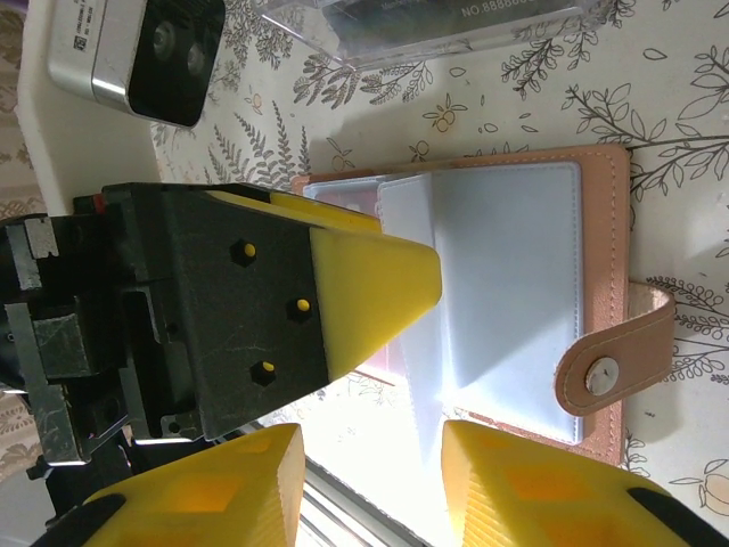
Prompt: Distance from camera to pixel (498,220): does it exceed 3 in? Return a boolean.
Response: True

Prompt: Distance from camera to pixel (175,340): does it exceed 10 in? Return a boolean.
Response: False

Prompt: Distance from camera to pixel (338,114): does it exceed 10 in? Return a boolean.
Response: False

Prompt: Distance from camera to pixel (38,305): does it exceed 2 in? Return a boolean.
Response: True

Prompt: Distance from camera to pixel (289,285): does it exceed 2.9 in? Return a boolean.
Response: True

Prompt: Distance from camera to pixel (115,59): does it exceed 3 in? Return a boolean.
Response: True

